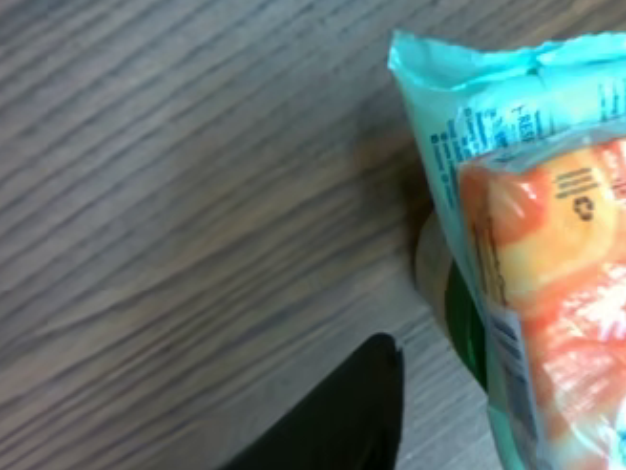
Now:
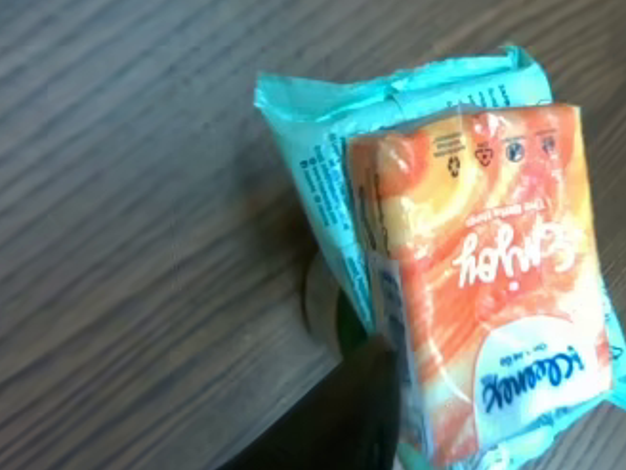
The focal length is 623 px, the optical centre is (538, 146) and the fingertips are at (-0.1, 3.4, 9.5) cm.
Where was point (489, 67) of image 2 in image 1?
out of view
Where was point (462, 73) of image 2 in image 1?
[617, 51]
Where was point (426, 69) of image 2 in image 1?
[577, 43]
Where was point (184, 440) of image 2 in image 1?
[292, 373]
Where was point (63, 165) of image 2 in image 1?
[205, 93]
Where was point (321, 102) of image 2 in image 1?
[459, 70]
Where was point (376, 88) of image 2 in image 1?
[519, 60]
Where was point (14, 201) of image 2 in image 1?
[159, 124]
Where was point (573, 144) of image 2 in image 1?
out of view
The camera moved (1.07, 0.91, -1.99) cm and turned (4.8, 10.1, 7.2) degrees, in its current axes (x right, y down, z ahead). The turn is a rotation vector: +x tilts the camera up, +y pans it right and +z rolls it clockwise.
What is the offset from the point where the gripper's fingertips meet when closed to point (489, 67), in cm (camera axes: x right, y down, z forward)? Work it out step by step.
Match in image 1: out of view, so can't triangulate
Depth by eye: about 17.1 cm
Right of the camera = (x - centre x) * depth / focal length = (489 - 538) * 17.1 / 623 = -1.3 cm
Down from the camera = (y - centre y) * depth / focal length = (67 - 146) * 17.1 / 623 = -2.2 cm
Offset = (right, down, depth) - fingertips = (-1.3, -2.2, 17.1) - (-0.1, 3.4, 9.5) = (-1.2, -5.6, 7.6) cm
Between the fingers? no
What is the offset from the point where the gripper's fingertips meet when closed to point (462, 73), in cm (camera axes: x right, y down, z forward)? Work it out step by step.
Match in image 1: (617, 51)
Lens distortion: small
Without the rotation = (617, 51) rotated by (-4.8, -10.1, -7.2) degrees = (498, 102)
Shift in x = 498 - 462 = 36 px
Pixels from centre = 498 - 538 = -40 px
Depth = (focal length * move right - pixels from centre * move ahead) / shift = (623 * 1.07 - (-40) * (-1.99)) / 36 = (666.61 - 79.6) / 36 = 587.01 / 36 = 16.3 cm
Right of the camera = (x - centre x) * depth / focal length = (462 - 538) * 16.3 / 623 = -2.0 cm
Down from the camera = (y - centre y) * depth / focal length = (73 - 146) * 16.3 / 623 = -1.9 cm
Offset = (right, down, depth) - fingertips = (-2.0, -1.9, 16.3) - (-0.1, 3.4, 9.5) = (-1.9, -5.3, 6.8) cm
Between the fingers? no
